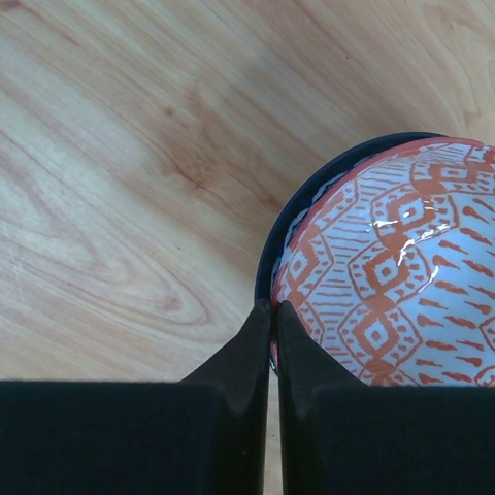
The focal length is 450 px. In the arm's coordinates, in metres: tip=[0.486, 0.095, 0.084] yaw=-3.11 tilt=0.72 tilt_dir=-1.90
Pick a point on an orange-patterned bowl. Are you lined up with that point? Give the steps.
Orange-patterned bowl: at (414, 272)
Where the gripper would land if lowered vertically: (233, 262)
Gap right in the image ≈ 0.052 m
Gap up in the image ≈ 0.009 m, ignoring height (the point only appears below the landing spot because of the viewpoint)
Image right, in the arm's axes = (cos(yaw), sin(yaw)) = (cos(-3.11), sin(-3.11)) = (-1.000, -0.032)
Image up, in the arm's axes = (-sin(yaw), cos(yaw)) = (0.032, -1.000)
Move = gap right × image right + gap up × image up = 0.052 × (-1.000, -0.032) + 0.009 × (0.032, -1.000) = (-0.052, -0.011) m
Target = tip + move = (0.486, 0.095) + (-0.052, -0.011) = (0.434, 0.084) m
Length of the move = √((-0.052)² + (-0.011)²) = 0.053 m
Lined up (within 0.02 m)? 0.053 ≥ 0.02, so no
